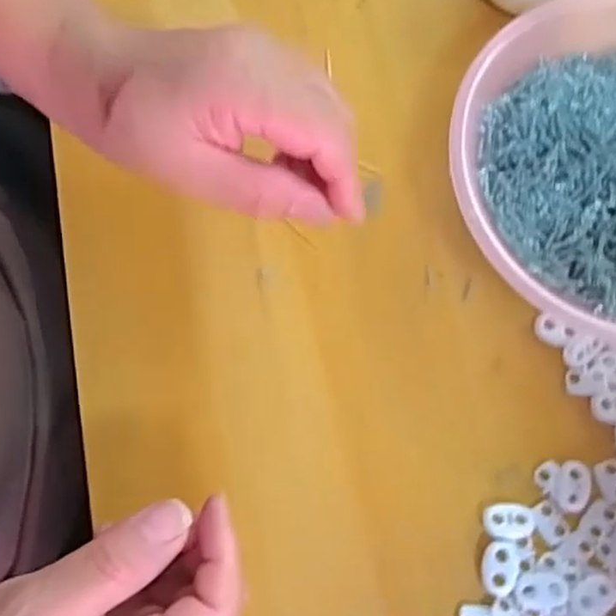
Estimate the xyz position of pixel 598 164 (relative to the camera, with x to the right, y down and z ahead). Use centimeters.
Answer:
(14.2, -7.0, 33.5)

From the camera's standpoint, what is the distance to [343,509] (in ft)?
1.038

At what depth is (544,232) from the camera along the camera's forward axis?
13.01 inches

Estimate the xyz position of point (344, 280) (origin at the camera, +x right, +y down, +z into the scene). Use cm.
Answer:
(1.8, -1.3, 33.8)

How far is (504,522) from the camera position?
11.45 inches

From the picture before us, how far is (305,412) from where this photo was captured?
332 millimetres

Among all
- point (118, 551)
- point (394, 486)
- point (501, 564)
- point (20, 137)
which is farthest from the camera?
point (20, 137)

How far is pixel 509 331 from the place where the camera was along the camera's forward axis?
0.328m

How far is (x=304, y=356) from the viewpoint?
337mm

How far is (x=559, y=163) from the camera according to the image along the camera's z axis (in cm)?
33.6

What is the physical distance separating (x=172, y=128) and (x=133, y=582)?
0.163 meters

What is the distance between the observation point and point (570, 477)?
299 mm

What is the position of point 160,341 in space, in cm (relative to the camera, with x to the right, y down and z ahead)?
(-7.2, 1.7, 33.9)

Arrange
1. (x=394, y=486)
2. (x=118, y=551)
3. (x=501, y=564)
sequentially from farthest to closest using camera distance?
(x=394, y=486) → (x=501, y=564) → (x=118, y=551)

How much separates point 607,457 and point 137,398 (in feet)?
0.731

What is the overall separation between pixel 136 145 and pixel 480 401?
0.188 metres

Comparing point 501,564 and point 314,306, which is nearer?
point 501,564

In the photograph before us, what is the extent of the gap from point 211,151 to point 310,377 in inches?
4.77

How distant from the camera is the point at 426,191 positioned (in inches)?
13.87

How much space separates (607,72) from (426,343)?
166mm

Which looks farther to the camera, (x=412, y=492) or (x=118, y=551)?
(x=412, y=492)

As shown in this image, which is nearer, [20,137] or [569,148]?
[569,148]

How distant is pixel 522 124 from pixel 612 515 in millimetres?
188
